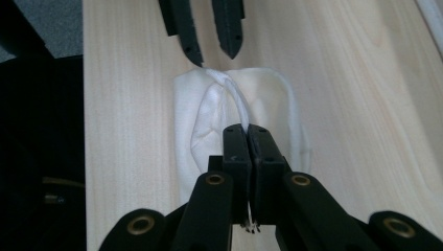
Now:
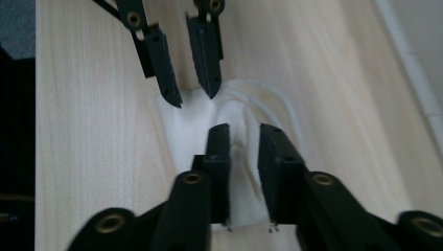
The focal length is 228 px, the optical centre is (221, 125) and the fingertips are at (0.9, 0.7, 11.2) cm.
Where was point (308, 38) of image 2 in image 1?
[339, 29]
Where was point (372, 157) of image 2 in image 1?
[406, 149]
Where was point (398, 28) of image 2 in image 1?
[440, 15]
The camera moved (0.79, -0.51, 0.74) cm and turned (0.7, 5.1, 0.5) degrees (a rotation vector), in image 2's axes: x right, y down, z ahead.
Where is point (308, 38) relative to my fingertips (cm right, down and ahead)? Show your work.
In image 1: (339, 29)
Lens distortion: small
Corrected for the turn = (339, 29) rotated by (-0.7, -5.1, -0.5) degrees = (313, 35)
Disparity in x = 313 − 308 = 5 px, too small to triangulate
Depth ≈ 19.0 cm
Right of the camera ≈ 7.4 cm
Down from the camera ≈ -7.3 cm
From the fingertips = (right, down, depth) − fingertips = (7.4, -7.3, 19.0) − (0.9, 0.7, 11.2) = (6.5, -8.0, 7.8) cm
Between the fingers? no
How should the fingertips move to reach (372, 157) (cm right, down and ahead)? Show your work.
In image 1: (406, 149)
Lens distortion: small
Corrected for the turn = (406, 149) rotated by (-0.7, -5.1, -0.5) degrees = (375, 149)
Disparity in y = 149 − 157 = -8 px, too small to triangulate
Depth ≈ 16.5 cm
Right of the camera ≈ 11.1 cm
Down from the camera ≈ 2.3 cm
From the fingertips = (right, down, depth) − fingertips = (11.1, 2.3, 16.5) − (0.9, 0.7, 11.2) = (10.2, 1.6, 5.3) cm
Between the fingers? no
